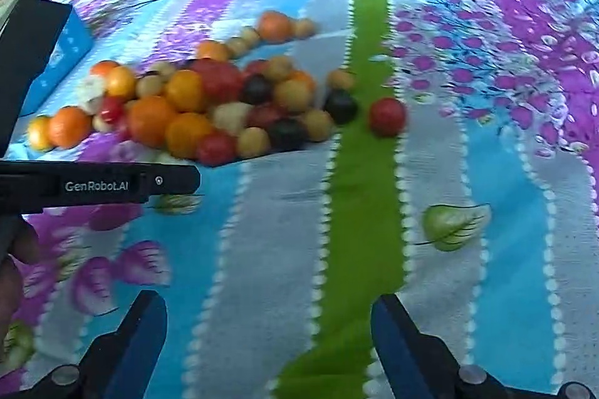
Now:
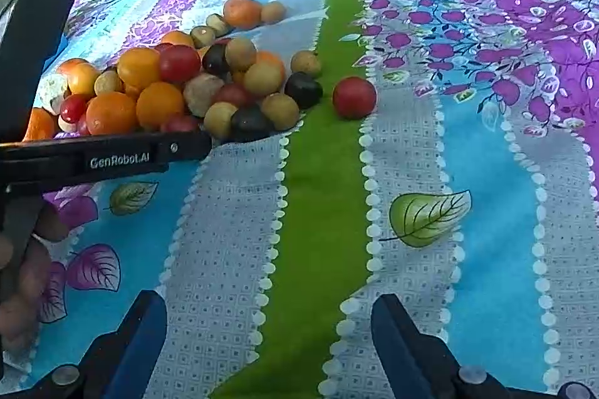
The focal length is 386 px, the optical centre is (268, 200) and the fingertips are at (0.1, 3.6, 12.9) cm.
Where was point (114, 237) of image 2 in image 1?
[162, 234]
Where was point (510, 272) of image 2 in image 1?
[524, 274]
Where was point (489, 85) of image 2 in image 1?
[506, 111]
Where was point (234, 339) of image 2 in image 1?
[289, 329]
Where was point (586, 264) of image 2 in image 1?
[588, 269]
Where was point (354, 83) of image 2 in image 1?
[389, 103]
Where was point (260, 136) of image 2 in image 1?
[299, 148]
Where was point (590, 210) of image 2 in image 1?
[592, 223]
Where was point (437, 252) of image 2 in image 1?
[463, 256]
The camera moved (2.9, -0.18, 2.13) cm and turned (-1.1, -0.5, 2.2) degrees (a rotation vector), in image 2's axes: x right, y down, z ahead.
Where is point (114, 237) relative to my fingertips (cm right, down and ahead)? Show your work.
Match in image 1: (162, 234)
Lens distortion: too large to triangulate
Depth ≈ 22.2 cm
Right of the camera ≈ -9.4 cm
Down from the camera ≈ 2.2 cm
Offset = (right, down, depth) - fingertips = (-9.4, 2.2, 22.2) - (0.1, 3.6, 12.9) = (-9.5, -1.4, 9.3) cm
If I closed now, would that point be between the fingertips? no
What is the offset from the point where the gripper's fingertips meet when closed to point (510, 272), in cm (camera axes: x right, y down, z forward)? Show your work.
Match in image 1: (524, 274)
Lens distortion: too large to triangulate
Depth ≈ 14.2 cm
Right of the camera ≈ 10.5 cm
Down from the camera ≈ 3.2 cm
Offset = (right, down, depth) - fingertips = (10.5, 3.2, 14.2) - (0.1, 3.6, 12.9) = (10.4, -0.4, 1.3) cm
If I closed now, would that point be between the fingertips? no
